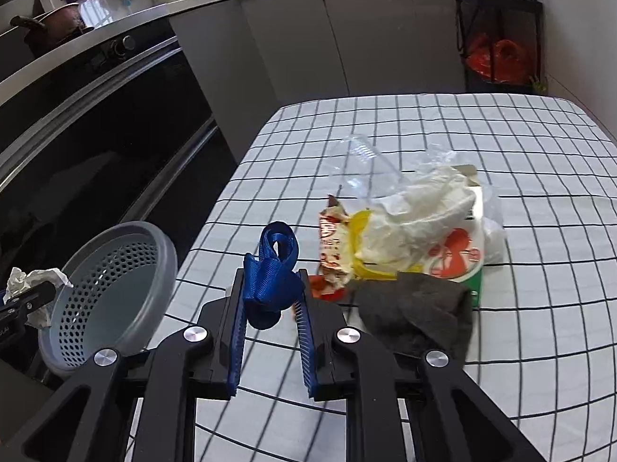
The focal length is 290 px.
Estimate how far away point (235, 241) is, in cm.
35.2
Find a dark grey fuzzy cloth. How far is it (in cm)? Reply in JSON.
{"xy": [416, 314], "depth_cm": 16.4}
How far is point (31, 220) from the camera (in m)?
0.408
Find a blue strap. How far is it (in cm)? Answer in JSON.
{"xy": [272, 286], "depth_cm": 10.3}
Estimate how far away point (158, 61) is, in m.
0.676
